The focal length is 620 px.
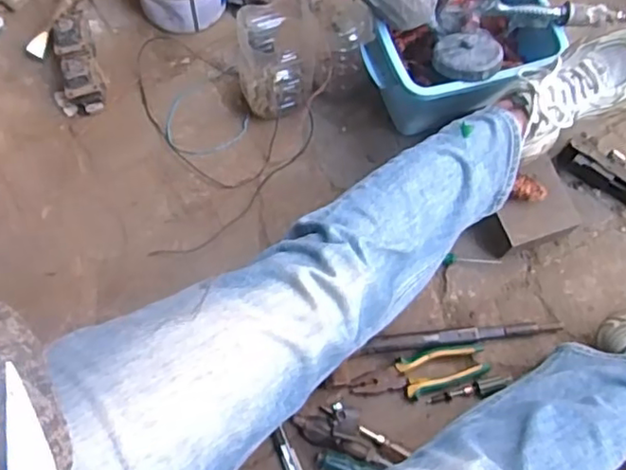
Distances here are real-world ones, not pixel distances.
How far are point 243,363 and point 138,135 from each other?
0.59 meters

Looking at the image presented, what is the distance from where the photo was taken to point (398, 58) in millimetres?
892

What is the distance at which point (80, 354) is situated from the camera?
0.49m

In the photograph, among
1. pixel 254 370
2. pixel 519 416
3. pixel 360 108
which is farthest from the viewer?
pixel 360 108

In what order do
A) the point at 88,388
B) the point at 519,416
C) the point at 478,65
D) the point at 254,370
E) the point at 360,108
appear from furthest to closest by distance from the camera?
the point at 360,108
the point at 478,65
the point at 519,416
the point at 254,370
the point at 88,388

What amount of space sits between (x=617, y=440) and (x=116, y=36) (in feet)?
3.15

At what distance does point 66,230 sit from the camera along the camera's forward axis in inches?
36.96

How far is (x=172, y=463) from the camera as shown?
0.46 m

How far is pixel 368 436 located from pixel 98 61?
75.3cm

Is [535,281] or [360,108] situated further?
[360,108]

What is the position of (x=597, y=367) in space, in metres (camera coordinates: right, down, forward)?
(0.343, 0.160, 0.750)

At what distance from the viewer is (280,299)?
1.888ft

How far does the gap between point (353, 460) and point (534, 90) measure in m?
0.52

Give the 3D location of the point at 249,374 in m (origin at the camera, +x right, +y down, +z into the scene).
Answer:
(-0.054, 0.119, 0.528)

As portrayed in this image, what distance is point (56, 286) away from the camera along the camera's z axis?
900mm

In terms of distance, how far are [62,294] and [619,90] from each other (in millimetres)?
791

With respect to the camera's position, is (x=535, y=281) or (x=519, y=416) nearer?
(x=519, y=416)

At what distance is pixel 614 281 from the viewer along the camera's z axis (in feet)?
2.96

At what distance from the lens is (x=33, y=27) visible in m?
1.06

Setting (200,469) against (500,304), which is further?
(500,304)

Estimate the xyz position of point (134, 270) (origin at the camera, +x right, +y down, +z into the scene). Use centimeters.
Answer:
(-26.2, 5.2, 91.4)

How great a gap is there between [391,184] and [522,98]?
0.22m

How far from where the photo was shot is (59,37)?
1.02 meters
